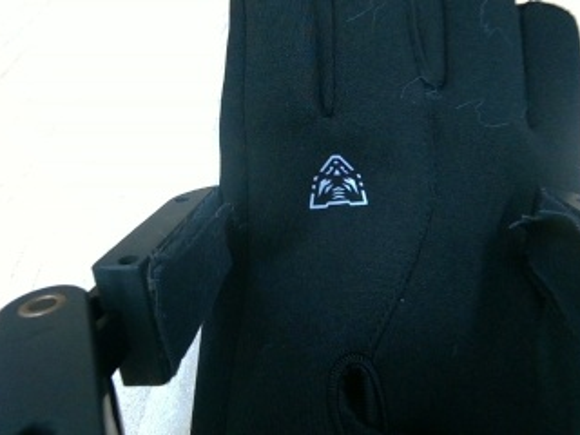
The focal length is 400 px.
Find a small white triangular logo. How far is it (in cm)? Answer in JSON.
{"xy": [338, 189], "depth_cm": 10.6}
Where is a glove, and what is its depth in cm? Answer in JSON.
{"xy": [385, 330], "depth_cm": 9.6}
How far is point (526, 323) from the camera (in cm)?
9.9
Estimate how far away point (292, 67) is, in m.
0.117
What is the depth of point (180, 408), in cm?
9.7
